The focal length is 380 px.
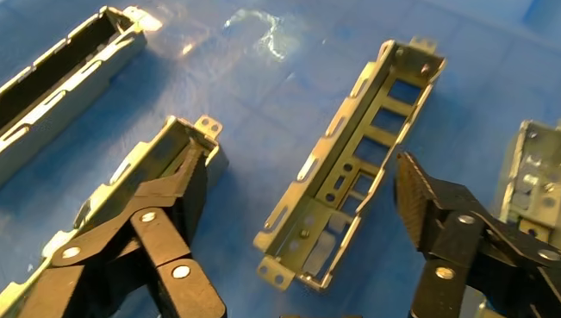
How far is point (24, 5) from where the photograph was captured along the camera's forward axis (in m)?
0.280

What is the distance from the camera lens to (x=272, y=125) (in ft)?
0.736

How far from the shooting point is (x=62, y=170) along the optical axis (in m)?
0.219

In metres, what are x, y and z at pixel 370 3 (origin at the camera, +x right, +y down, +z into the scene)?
(0.064, -0.111, 0.263)

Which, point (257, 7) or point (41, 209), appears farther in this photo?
point (257, 7)

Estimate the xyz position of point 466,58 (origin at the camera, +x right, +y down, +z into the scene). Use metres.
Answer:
(0.118, -0.064, 0.236)

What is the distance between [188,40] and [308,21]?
8.5cm

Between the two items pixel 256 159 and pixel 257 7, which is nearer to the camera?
pixel 256 159

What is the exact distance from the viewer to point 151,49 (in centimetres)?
25.7

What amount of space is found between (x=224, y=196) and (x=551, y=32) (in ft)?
0.767

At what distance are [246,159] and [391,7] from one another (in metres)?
0.151

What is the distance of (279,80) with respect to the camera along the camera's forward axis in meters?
0.239

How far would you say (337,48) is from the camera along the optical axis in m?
0.248

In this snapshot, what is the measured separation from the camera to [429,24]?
0.821 ft

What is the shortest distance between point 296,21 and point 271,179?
4.76 inches

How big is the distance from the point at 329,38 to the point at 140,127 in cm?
13.6

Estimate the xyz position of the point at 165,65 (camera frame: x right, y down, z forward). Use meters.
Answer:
(-0.077, -0.063, 0.250)

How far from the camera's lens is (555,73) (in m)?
0.226

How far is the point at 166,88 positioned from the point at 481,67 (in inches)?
7.87

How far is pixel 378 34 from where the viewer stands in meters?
0.250
